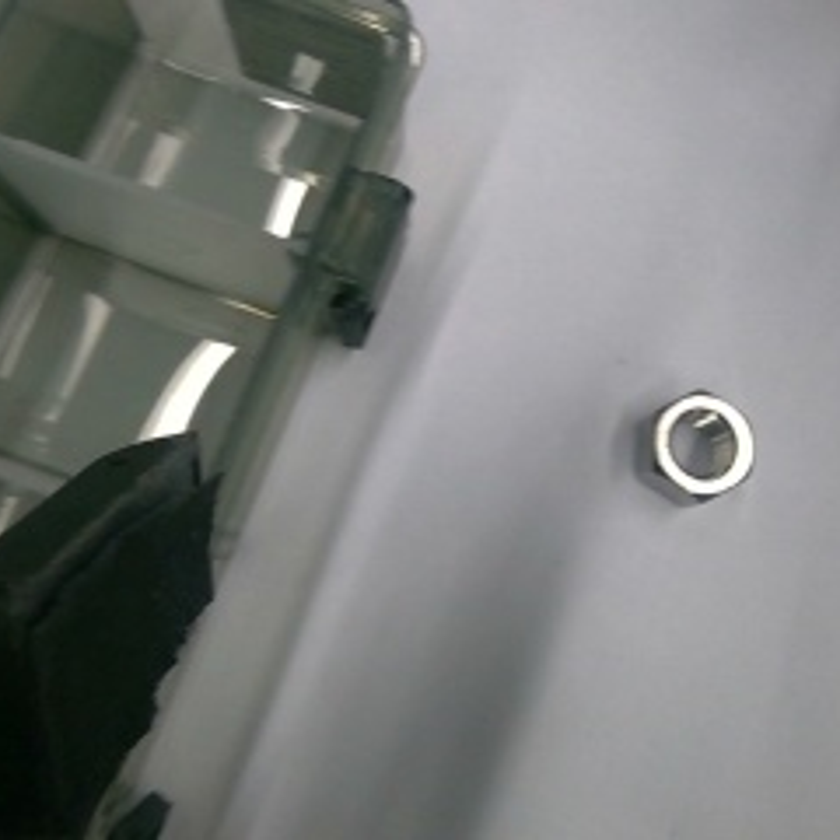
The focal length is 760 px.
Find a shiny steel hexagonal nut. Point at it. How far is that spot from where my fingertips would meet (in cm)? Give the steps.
Where the fingertips would meet: pixel (534, 470), depth ≈ 11.4 cm
Shiny steel hexagonal nut: pixel (698, 428), depth ≈ 16.4 cm
Forward = object depth − fingertip depth = 16.4 − 11.4 = 5.0 cm
Right of the fingertips ≈ 4.0 cm
Down from the fingertips ≈ -0.6 cm
Distance = √(forward² + right² + down²) = √(5.0² + 4.0² + (-0.6)²) = 6.4 cm
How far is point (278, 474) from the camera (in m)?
0.156
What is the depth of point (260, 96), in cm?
17.0
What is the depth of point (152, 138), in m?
0.166
